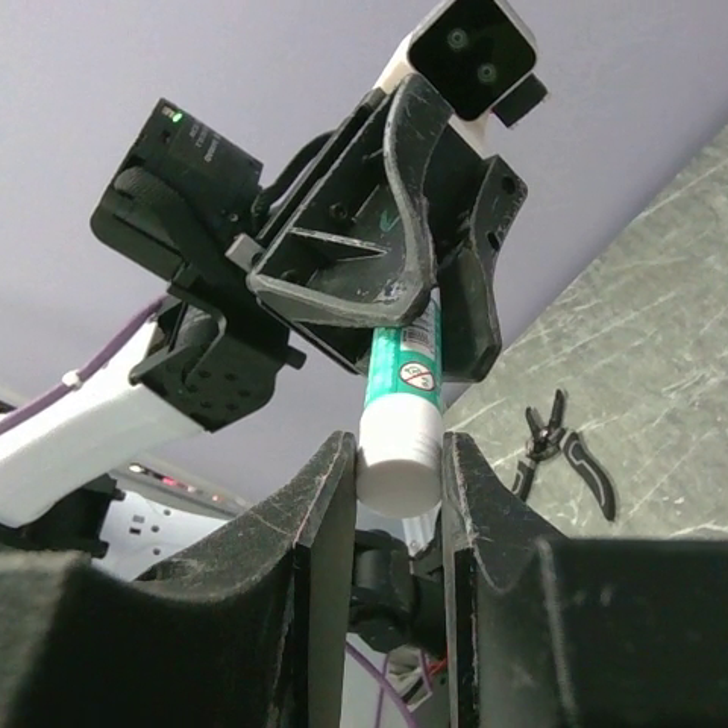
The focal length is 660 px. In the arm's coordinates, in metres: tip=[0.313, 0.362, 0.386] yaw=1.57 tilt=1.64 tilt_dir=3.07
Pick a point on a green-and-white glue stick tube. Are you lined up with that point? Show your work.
Green-and-white glue stick tube: at (402, 425)
Where the gripper would land if it went straight down: (405, 443)
Error right in the picture ≈ 0.004 m
Error up in the picture ≈ 0.001 m
Picture right, in the arm's axes = (cos(yaw), sin(yaw)) = (cos(1.57), sin(1.57)) = (0.001, 1.000)
Picture up, in the arm's axes = (-sin(yaw), cos(yaw)) = (-1.000, 0.001)
Move = error right × picture right + error up × picture up = 0.004 × (0.001, 1.000) + 0.001 × (-1.000, 0.001) = (-0.001, 0.004) m
New position = tip + move = (0.313, 0.362) + (-0.001, 0.004) = (0.312, 0.366) m
Distance to move = √((-0.001)² + 0.004²) = 0.004 m
Lined up (within 0.02 m)? 0.004 < 0.02, so yes
